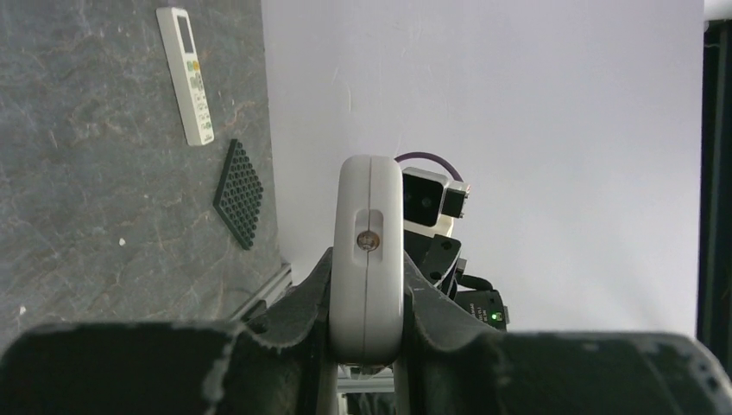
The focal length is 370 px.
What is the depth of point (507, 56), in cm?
79.8
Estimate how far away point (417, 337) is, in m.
0.075
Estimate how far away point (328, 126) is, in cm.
83.3
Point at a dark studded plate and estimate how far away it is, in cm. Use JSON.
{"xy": [237, 201], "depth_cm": 55.9}
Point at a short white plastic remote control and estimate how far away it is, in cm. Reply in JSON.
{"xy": [173, 22], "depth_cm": 39.6}
